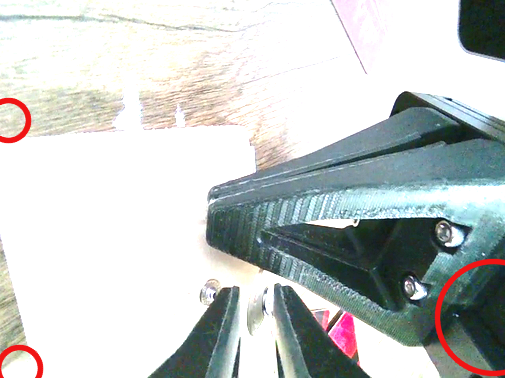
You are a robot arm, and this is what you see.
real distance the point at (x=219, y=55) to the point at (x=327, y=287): 9 cm
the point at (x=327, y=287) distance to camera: 9 cm
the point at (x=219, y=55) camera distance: 11 cm
